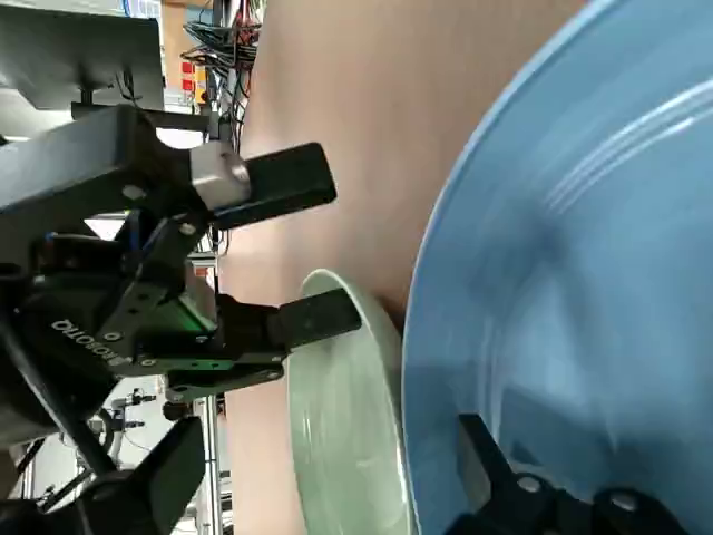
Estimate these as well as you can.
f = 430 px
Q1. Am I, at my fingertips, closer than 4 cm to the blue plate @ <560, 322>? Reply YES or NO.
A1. NO

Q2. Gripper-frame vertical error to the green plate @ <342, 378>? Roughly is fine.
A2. down by 3 cm

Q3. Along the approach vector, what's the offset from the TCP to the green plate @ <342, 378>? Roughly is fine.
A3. ~13 cm

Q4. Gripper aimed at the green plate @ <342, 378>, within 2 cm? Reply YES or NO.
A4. NO

